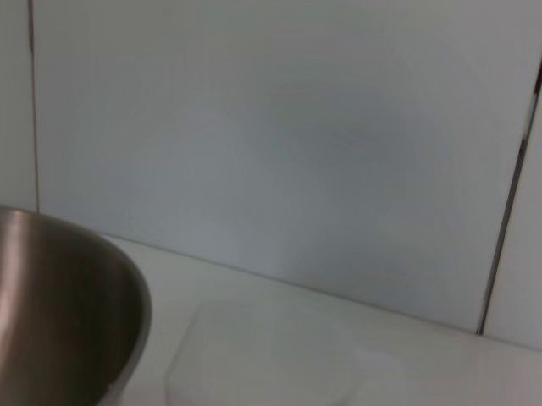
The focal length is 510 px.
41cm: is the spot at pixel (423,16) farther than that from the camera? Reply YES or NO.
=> NO
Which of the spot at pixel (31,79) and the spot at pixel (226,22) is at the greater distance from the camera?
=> the spot at pixel (31,79)
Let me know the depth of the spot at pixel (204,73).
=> 37.4cm
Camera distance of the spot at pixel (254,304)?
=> 36.0cm
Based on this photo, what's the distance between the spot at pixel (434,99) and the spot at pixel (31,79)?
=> 34.0cm
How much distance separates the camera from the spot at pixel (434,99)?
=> 31.3cm
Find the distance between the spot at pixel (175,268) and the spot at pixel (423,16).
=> 25.2cm
